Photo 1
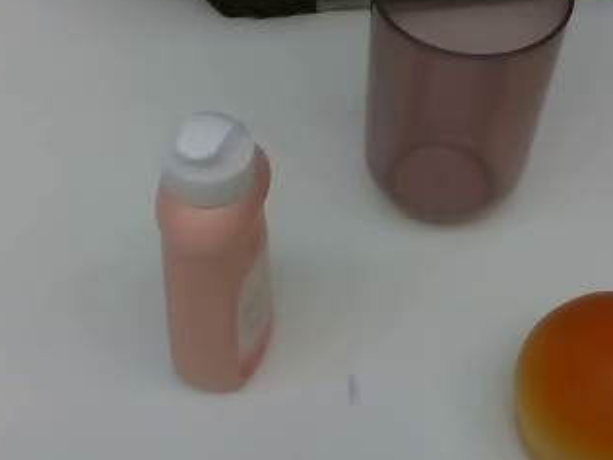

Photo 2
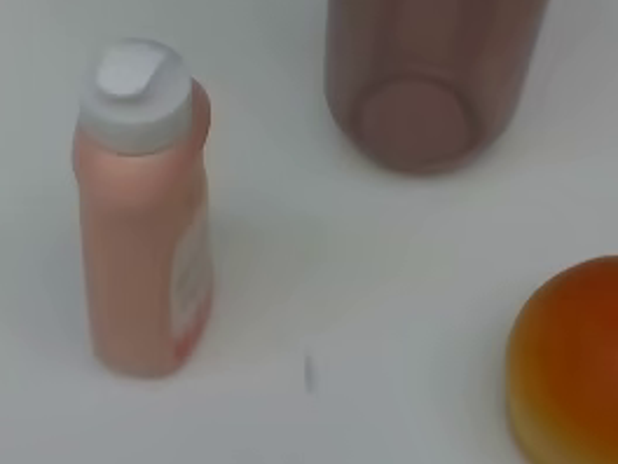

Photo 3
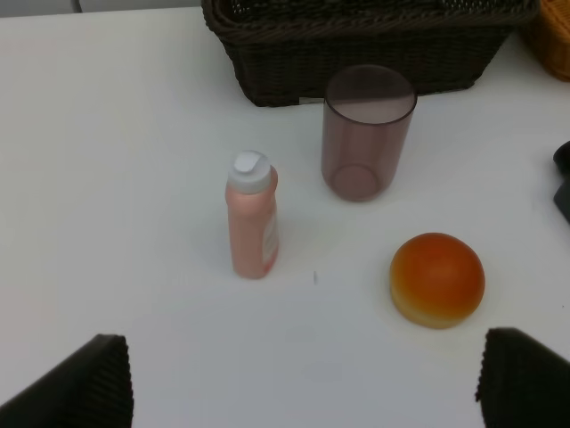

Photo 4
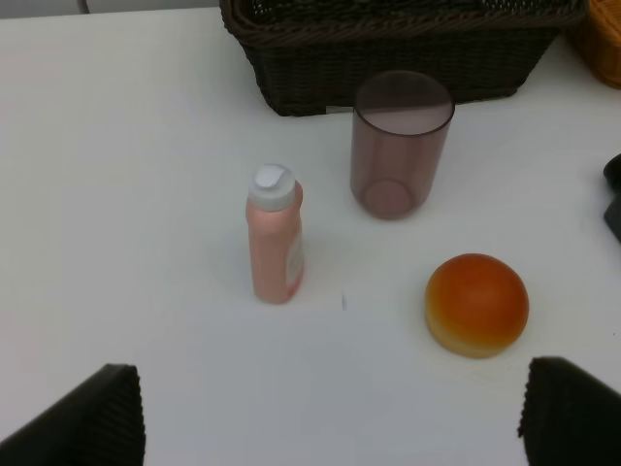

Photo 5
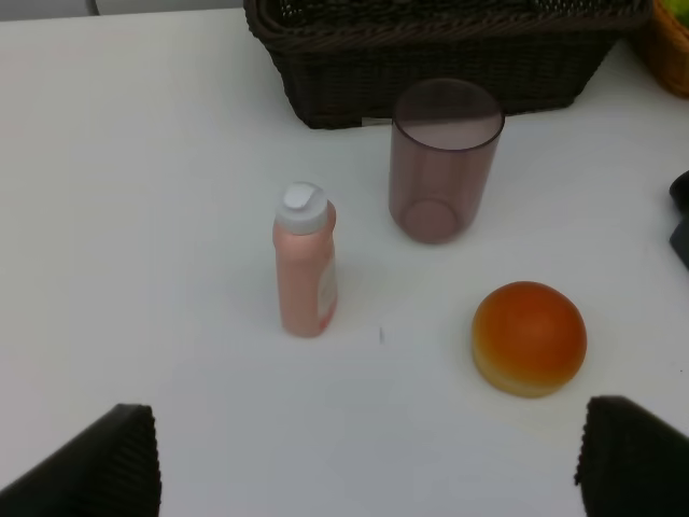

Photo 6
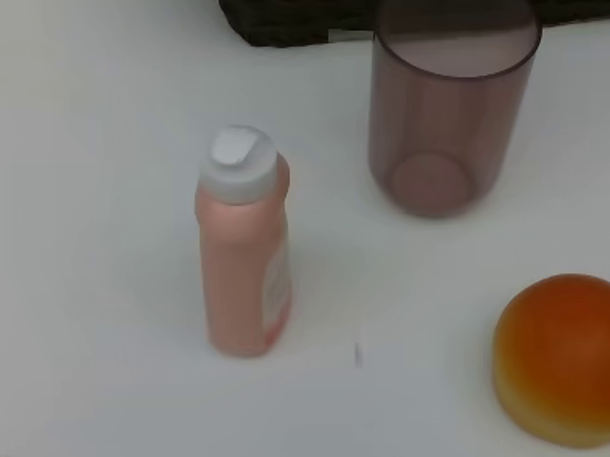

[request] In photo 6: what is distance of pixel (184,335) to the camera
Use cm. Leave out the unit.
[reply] 42
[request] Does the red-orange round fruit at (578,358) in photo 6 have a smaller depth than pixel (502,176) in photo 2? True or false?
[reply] True
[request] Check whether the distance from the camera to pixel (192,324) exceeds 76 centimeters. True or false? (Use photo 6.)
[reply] False
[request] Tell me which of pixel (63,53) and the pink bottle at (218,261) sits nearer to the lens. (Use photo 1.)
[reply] pink bottle at (218,261)
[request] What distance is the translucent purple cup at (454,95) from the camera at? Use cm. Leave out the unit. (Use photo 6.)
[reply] 39
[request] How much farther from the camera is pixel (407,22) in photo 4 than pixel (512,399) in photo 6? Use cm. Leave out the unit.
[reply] 7
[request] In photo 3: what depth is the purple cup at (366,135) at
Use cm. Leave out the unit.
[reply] 39
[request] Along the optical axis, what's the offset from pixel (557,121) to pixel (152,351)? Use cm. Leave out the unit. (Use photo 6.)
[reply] -9
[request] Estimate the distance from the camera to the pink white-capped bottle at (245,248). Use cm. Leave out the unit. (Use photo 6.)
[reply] 35
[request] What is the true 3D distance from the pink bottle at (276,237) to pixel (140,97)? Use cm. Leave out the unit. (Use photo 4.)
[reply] 27
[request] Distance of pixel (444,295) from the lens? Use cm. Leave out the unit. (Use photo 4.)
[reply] 38
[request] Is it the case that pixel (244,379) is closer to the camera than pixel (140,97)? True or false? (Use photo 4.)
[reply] True
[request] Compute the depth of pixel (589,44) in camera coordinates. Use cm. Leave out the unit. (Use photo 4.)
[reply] 56
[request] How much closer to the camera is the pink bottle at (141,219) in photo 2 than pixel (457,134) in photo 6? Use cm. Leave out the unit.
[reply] 6
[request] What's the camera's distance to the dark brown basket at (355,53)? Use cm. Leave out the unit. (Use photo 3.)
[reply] 48
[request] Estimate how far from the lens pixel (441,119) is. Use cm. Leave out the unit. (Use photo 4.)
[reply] 39
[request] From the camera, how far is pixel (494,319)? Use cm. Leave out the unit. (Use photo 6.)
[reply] 43
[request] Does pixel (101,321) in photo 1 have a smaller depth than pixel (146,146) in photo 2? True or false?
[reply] False
